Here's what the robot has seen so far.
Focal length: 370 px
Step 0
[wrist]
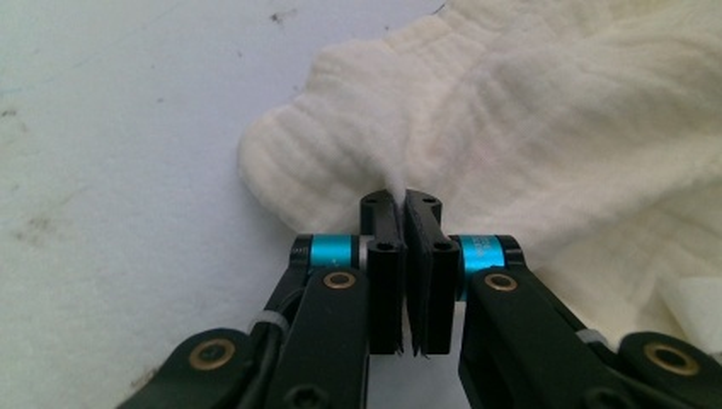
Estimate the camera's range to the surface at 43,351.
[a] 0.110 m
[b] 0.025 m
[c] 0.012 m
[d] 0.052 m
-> [a]
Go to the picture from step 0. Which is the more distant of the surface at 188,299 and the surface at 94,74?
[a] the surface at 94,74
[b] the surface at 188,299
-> [a]
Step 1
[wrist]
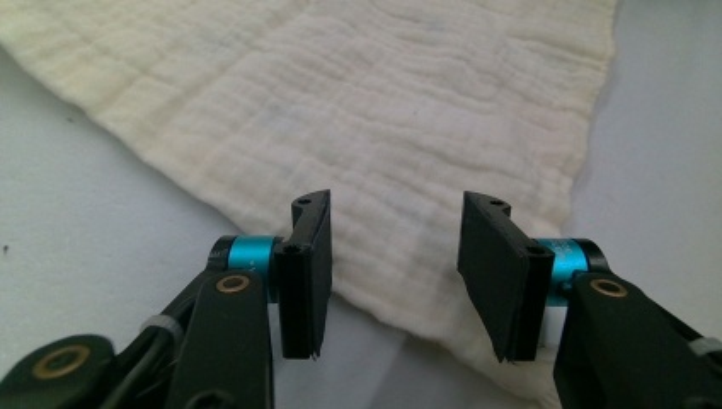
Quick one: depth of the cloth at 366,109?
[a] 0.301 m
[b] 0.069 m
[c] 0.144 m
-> [c]
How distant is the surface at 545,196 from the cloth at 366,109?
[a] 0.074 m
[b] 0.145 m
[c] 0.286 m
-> [a]
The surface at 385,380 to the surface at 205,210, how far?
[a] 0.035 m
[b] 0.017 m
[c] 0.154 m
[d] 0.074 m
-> [d]
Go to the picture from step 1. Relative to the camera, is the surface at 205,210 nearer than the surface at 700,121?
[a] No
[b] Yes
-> [b]
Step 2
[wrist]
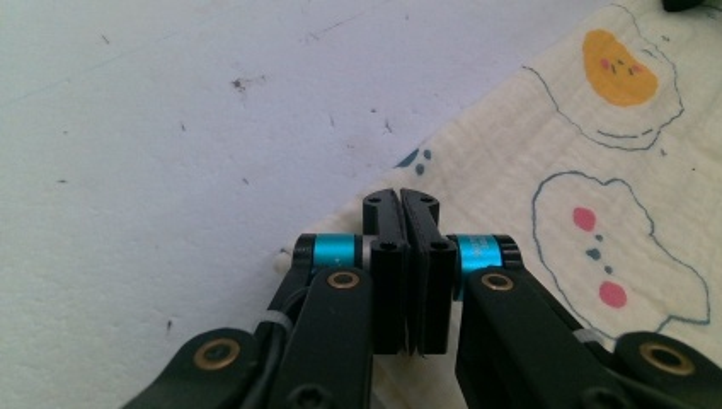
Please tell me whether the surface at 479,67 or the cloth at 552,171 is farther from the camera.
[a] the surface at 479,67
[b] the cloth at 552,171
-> [a]
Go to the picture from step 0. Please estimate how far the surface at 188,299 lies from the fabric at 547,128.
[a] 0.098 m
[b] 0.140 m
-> [b]
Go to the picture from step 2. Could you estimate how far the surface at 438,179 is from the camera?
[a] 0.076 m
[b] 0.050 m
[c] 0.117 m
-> [c]
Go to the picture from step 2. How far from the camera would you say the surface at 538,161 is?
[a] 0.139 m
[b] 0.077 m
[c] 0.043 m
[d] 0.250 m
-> [a]
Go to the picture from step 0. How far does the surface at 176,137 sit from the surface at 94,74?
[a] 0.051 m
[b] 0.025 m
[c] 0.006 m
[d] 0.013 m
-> [a]
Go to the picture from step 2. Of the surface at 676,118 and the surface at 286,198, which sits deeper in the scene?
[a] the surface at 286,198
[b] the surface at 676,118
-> [b]
